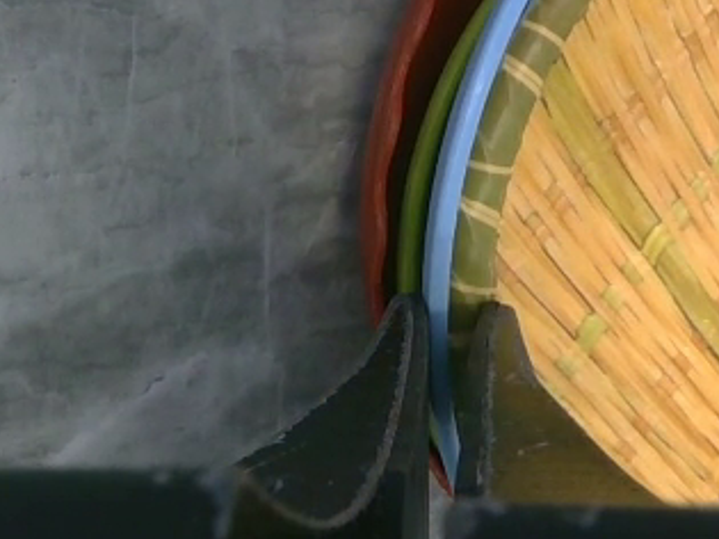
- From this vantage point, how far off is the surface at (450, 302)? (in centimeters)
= 14.3
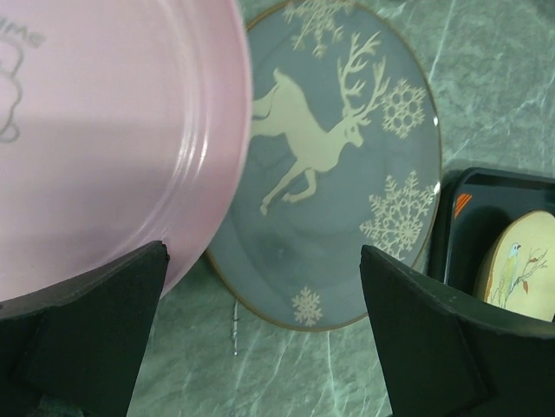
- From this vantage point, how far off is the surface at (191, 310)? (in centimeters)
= 20.1
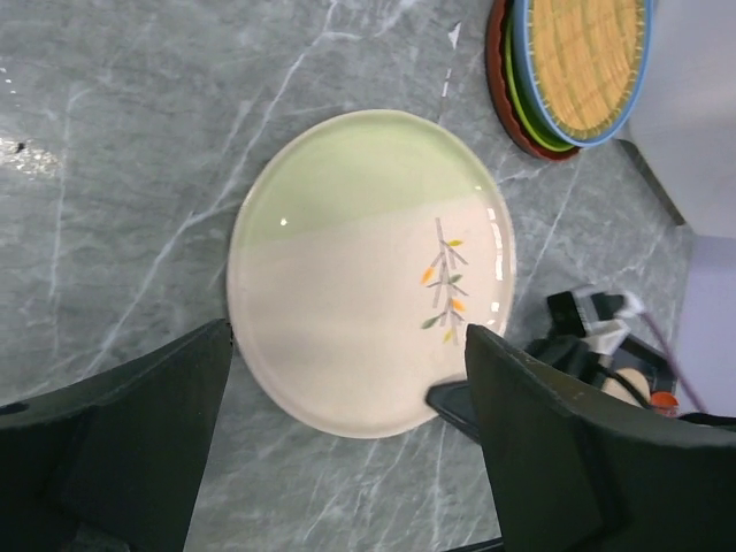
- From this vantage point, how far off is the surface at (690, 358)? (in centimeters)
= 71.9
